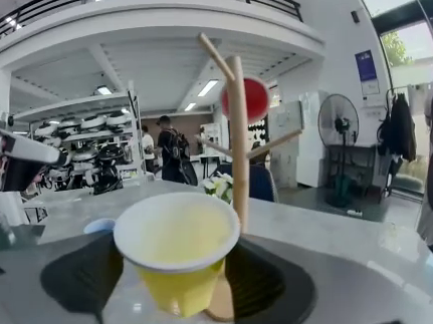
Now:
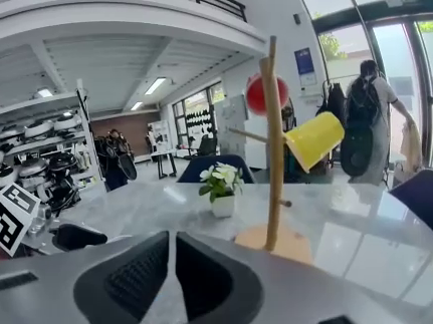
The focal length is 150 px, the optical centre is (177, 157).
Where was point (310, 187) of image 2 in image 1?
[333, 218]
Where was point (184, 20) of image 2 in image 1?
[233, 21]
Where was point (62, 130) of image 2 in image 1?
[113, 125]
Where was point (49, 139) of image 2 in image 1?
[101, 132]
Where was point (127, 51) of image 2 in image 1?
[179, 54]
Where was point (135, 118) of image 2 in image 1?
[188, 119]
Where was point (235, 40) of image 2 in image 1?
[289, 41]
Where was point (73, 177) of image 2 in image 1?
[118, 167]
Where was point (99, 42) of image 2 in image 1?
[153, 46]
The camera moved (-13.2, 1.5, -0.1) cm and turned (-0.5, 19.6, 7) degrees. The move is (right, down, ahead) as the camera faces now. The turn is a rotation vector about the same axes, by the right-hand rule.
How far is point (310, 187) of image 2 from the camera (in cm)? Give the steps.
Same point in image 1: (333, 218)
Lens distortion: too large to triangulate
Depth ~ 42.7 cm
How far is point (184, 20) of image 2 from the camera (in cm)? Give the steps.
Same point in image 1: (233, 21)
Lens distortion: too large to triangulate
Depth ~ 166.5 cm
